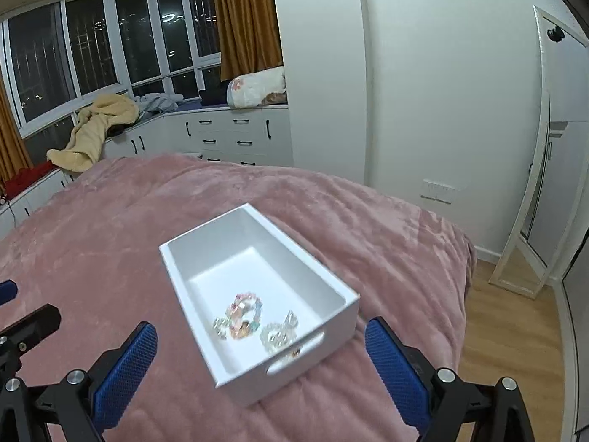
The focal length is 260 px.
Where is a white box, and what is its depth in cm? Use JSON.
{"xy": [237, 252], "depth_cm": 52.7}
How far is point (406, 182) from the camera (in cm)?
113.1
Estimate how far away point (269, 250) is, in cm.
45.0
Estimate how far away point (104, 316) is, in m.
0.438
